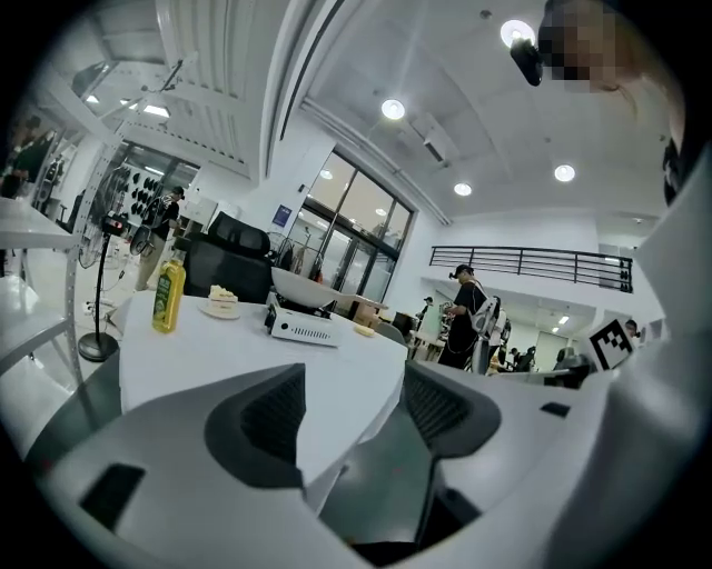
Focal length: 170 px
* **point x=209, y=221 observed depth:** 2.4 meters
* **distance camera to point x=500, y=177:** 3.5 meters
* **est. distance point x=477, y=300 to point x=484, y=151:** 4.5 meters
* **point x=477, y=300 camera range:** 1.6 meters
